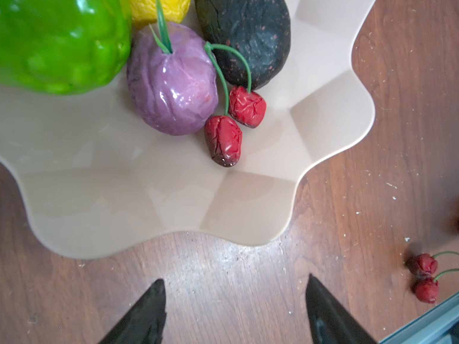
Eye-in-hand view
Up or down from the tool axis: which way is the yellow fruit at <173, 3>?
up

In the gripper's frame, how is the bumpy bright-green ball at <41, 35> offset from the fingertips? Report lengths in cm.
left: 7.0 cm, up: 9.7 cm, forward: 2.4 cm

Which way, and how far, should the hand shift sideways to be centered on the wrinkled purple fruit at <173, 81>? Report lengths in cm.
left: 3.3 cm

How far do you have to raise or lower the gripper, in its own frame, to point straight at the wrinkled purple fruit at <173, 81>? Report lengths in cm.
up: 8.0 cm

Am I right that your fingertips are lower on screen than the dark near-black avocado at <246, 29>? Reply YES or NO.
YES

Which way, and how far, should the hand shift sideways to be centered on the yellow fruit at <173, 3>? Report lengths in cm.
left: 3.7 cm

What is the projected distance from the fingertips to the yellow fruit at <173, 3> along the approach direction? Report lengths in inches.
3.5 in

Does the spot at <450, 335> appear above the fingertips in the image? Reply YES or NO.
NO

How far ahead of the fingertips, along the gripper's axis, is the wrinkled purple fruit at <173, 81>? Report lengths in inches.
2.2 in

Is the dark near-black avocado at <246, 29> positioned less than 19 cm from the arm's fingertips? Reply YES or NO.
YES

